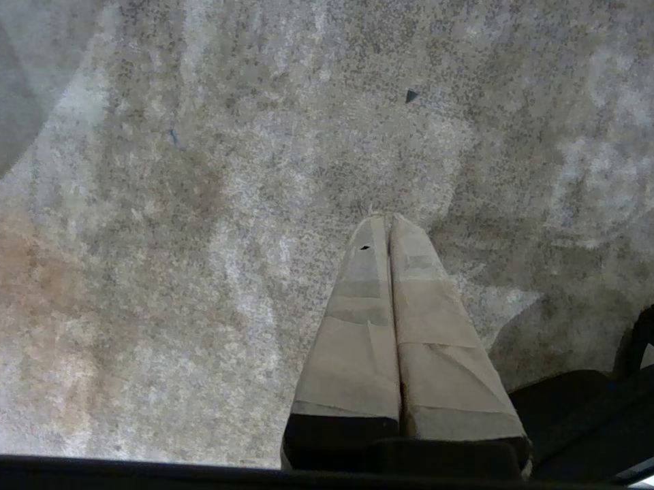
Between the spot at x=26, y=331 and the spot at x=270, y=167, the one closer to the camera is the spot at x=270, y=167.
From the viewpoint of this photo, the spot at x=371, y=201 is 477 mm away.
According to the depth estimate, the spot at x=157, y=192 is 495 mm from the camera.
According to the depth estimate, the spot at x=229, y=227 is 498 mm from the camera.
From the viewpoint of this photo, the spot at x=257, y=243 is 500 mm away.
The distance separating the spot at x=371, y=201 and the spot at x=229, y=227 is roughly 161 mm.
